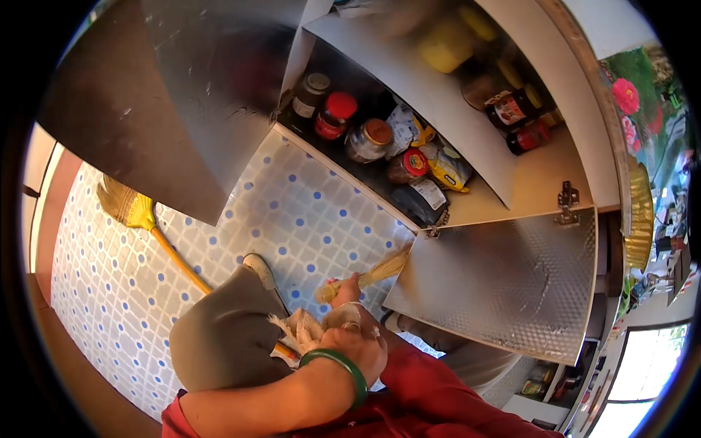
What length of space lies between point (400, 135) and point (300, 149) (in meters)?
0.33

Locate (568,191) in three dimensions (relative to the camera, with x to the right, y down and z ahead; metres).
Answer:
(0.434, -0.057, 0.326)

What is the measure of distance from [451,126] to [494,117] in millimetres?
213

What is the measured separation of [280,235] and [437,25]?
2.384 ft

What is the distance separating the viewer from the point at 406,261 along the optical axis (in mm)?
732

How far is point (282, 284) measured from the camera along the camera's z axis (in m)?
0.62

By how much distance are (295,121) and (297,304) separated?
562 millimetres

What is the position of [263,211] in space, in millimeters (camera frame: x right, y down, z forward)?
(-300, -21, 615)

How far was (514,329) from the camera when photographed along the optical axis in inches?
11.59

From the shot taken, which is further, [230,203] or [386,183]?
[386,183]

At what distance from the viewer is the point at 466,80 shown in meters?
0.48

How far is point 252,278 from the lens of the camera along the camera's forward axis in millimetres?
454

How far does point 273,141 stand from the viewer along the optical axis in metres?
0.64

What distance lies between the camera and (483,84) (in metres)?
0.44

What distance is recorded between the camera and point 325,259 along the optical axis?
684mm

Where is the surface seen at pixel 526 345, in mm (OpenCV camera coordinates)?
(266, 211, 251)

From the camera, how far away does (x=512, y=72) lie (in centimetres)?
37.1

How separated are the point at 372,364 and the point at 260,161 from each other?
2.073 ft

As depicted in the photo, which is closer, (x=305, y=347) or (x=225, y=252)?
(x=305, y=347)

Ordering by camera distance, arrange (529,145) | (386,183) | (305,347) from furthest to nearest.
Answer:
(386,183)
(529,145)
(305,347)

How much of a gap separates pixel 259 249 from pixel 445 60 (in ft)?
2.35

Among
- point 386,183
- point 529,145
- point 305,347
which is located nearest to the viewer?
point 305,347
